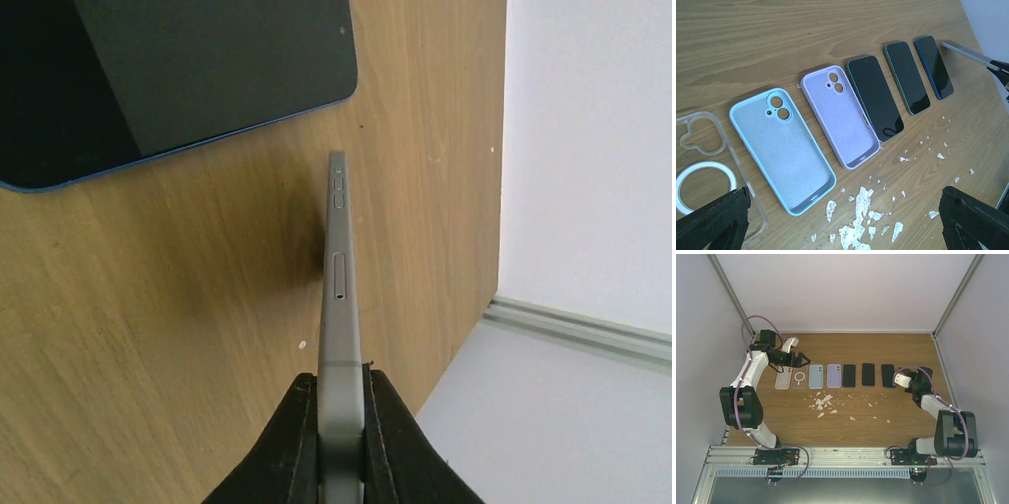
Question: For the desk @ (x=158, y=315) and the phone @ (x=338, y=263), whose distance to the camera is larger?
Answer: The desk.

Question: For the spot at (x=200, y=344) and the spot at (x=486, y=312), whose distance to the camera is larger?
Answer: The spot at (x=486, y=312).

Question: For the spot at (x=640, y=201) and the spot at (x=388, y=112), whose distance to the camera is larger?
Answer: The spot at (x=640, y=201).

